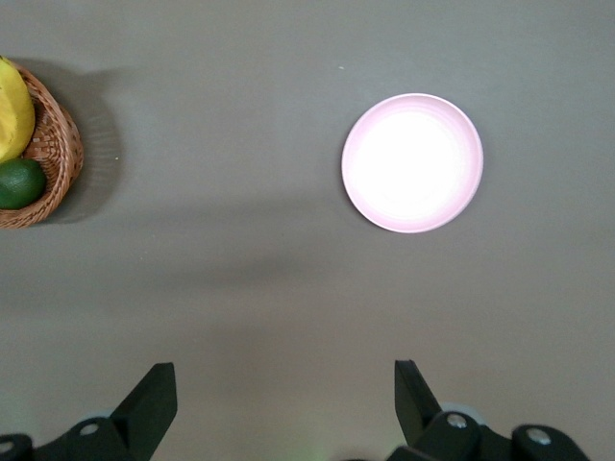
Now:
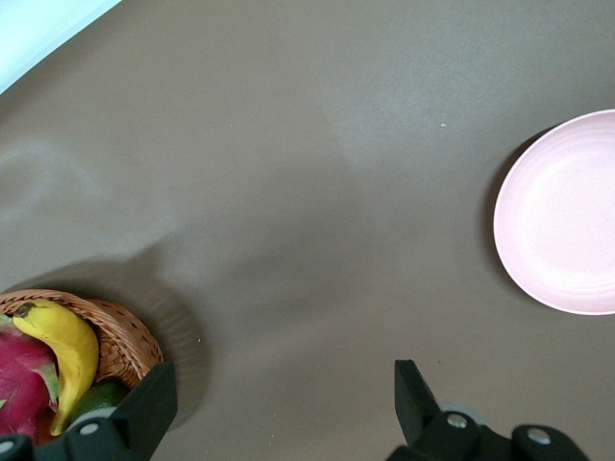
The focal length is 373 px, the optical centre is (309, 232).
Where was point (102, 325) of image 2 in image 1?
[46, 104]
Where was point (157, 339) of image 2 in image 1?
[83, 145]
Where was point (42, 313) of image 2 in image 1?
[5, 67]
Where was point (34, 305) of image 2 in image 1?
[1, 58]
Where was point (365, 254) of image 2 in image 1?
[259, 137]
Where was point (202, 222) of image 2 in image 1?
[152, 68]
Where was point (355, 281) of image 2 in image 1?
[245, 154]
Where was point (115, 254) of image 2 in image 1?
[75, 65]
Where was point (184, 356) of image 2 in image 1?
[100, 167]
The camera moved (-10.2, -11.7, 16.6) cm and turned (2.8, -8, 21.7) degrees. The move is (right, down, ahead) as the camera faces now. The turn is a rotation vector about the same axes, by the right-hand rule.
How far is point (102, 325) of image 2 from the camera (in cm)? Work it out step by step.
In image 1: (46, 104)
Lens distortion: small
With the camera's turn undone = (46, 104) rotated by (-2.8, 8, -21.7) degrees = (97, 220)
Shift in y = 220 - 325 = -105 px
Pixels from centre = 220 - 232 = -12 px
Depth = (focal length * move down - pixels from centre * move ahead) / shift = (373 * (-11.7) - (-12) * 16.6) / (-105) = (-4364.1 - (-199.2)) / (-105) = -4164.9 / (-105) = 39.7 cm
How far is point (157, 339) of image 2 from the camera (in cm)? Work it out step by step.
In image 1: (83, 145)
Lens distortion: small
With the camera's turn undone = (83, 145) rotated by (-2.8, 8, -21.7) degrees = (138, 242)
Shift in y = 242 - 339 = -97 px
Pixels from centre = 242 - 232 = 10 px
Depth = (focal length * move down - pixels from centre * move ahead) / shift = (373 * (-11.7) - 10 * 16.6) / (-97) = (-4364.1 - 166) / (-97) = -4530.1 / (-97) = 46.7 cm
